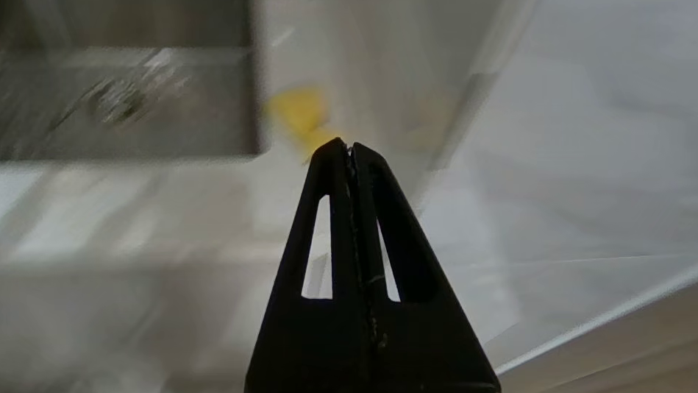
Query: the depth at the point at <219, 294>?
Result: 53.9 centimetres
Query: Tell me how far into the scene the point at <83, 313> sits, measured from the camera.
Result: 54.2 centimetres
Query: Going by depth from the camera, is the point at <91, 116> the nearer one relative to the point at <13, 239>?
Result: no
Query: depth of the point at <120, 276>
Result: 47.3 centimetres
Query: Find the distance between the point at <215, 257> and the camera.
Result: 47.1 centimetres
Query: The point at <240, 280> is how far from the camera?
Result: 51.3 centimetres
